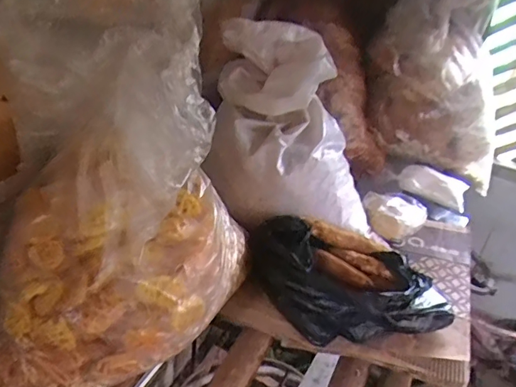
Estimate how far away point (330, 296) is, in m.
0.81
